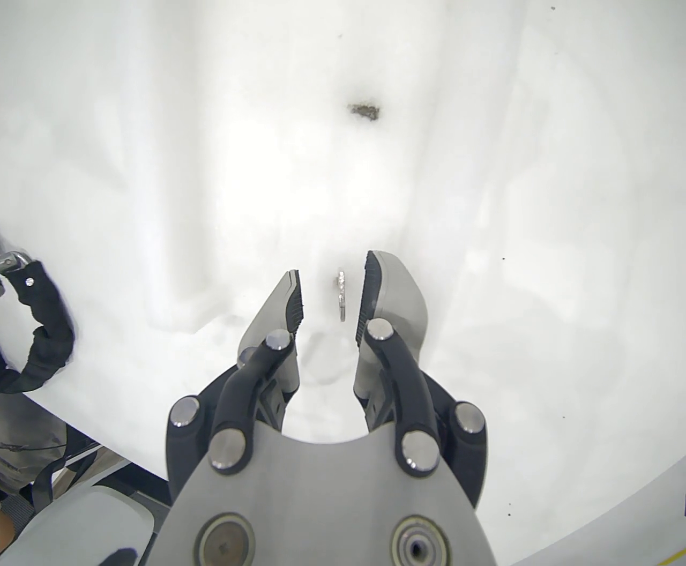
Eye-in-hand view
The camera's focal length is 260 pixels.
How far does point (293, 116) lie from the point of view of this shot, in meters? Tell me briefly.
From where the picture was taken, point (293, 116) is about 0.131m away.
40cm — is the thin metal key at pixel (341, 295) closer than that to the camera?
yep
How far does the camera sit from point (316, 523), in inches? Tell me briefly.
Relative to the camera, point (316, 523) sits at a depth of 1.9in.
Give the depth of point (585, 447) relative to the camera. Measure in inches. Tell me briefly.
From where the picture was taken, point (585, 447) is about 7.3in away.
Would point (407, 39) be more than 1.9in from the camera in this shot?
yep
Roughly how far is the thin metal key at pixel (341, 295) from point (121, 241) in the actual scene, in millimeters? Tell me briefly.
distance from the thin metal key at pixel (341, 295) to point (121, 241) is roughly 177mm
